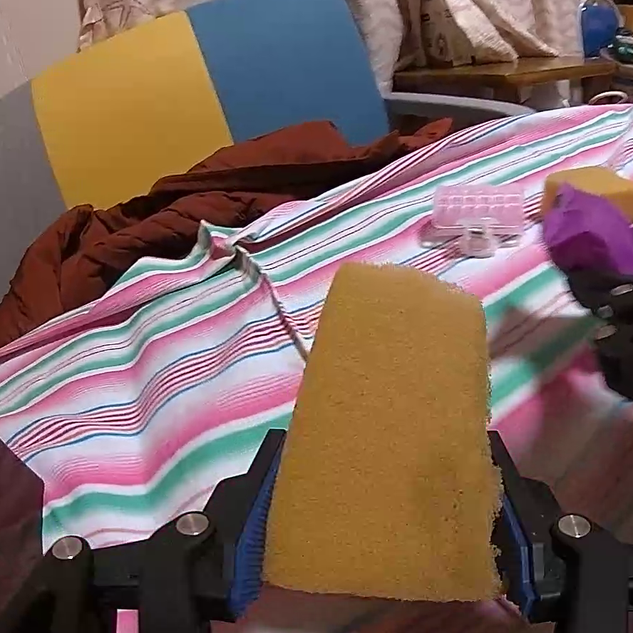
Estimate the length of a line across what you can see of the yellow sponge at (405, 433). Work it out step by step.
Actual span: about 4.3 cm
Endpoints: (290, 424), (488, 440)
Apparent span = sqrt((488 - 290)^2 + (440 - 424)^2) = 199 px
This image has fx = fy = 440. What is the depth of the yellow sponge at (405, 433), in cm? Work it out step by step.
Distance from the camera = focal length * actual span / apparent span = 440 * 4.3 / 199 = 9.5 cm
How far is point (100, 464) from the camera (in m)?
0.188
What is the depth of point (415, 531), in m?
0.080
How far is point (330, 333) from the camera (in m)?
0.102
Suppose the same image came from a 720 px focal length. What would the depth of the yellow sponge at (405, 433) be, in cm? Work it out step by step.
Distance from the camera = focal length * actual span / apparent span = 720 * 4.3 / 199 = 15.6 cm
